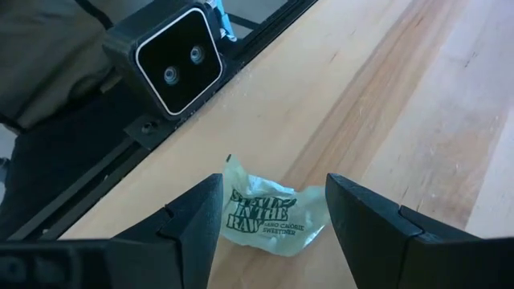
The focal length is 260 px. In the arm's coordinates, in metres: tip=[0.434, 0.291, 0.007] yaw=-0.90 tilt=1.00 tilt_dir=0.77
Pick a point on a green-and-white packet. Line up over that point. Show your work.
Green-and-white packet: pixel (269, 214)
Going straight down, the gripper lands at: (281, 194)
Error right in the image ≈ -0.006 m
Error up in the image ≈ -0.009 m
Image right, in the arm's axes = (cos(yaw), sin(yaw)) = (cos(-0.90), sin(-0.90)) = (0.622, -0.783)
Image up, in the arm's axes = (-sin(yaw), cos(yaw)) = (0.783, 0.622)
Move = error right × image right + error up × image up = -0.006 × (0.622, -0.783) + (-0.009) × (0.783, 0.622) = (-0.011, -0.001) m
Goal = tip + move = (0.434, 0.291) + (-0.011, -0.001) = (0.423, 0.290) m
Length of the move = √((-0.011)² + (-0.001)²) = 0.011 m
Lined up to begin with (within 0.02 m)? 0.011 < 0.02, so yes
